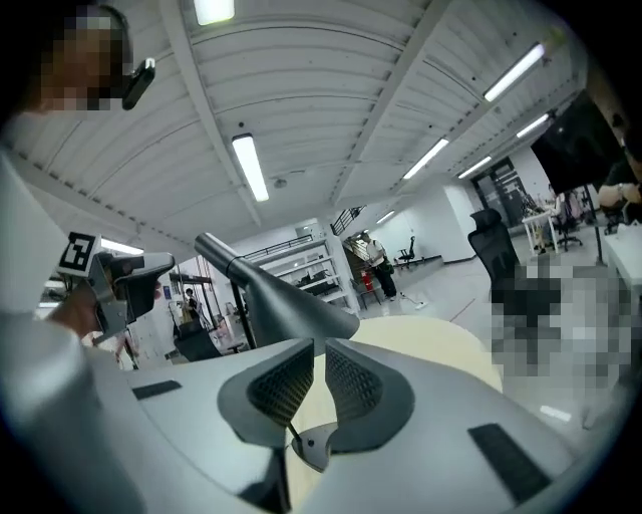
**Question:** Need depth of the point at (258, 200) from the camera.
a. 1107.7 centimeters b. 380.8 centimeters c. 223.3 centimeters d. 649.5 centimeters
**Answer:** c

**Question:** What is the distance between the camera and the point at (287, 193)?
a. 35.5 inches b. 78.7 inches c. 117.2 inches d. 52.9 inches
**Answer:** c

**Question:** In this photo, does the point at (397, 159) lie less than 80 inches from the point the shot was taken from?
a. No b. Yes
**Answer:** a

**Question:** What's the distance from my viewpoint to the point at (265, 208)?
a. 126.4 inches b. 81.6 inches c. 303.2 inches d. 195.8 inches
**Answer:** a

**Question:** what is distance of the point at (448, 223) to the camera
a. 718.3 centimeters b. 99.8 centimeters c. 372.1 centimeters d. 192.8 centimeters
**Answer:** c

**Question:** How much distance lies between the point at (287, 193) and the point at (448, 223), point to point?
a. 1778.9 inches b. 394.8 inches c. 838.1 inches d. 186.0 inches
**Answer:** d

